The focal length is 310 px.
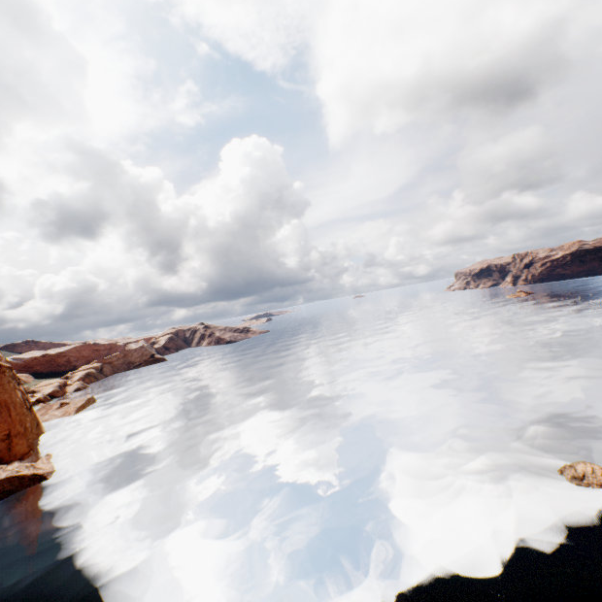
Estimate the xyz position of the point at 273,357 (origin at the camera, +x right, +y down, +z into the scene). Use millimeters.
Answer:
(-7125, 14780, 79543)

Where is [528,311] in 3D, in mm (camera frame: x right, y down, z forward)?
(56704, 2781, 77478)

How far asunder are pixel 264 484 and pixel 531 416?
23.8m

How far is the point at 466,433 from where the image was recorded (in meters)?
26.6

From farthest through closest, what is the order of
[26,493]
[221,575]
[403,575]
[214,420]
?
[214,420] > [26,493] > [221,575] > [403,575]

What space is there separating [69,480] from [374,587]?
107 feet

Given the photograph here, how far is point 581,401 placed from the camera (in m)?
28.4

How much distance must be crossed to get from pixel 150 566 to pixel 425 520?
650 inches

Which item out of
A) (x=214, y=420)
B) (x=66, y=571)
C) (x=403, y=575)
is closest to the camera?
(x=403, y=575)

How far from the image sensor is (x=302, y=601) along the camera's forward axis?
48.2ft

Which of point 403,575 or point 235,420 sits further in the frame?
point 235,420

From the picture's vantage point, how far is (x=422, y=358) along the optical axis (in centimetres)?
5239

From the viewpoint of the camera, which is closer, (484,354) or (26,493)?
(26,493)

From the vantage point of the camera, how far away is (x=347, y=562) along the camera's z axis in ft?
53.5

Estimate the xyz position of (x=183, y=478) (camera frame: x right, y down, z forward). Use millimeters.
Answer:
(-10641, 16046, 28029)

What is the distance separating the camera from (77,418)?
5633 centimetres

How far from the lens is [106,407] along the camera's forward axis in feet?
198

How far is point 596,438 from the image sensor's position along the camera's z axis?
22.7 meters

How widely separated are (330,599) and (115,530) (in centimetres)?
1706

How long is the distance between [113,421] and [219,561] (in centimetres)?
4086

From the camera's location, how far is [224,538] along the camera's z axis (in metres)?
19.7

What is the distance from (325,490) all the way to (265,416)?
60.0ft

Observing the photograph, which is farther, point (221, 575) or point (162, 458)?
point (162, 458)
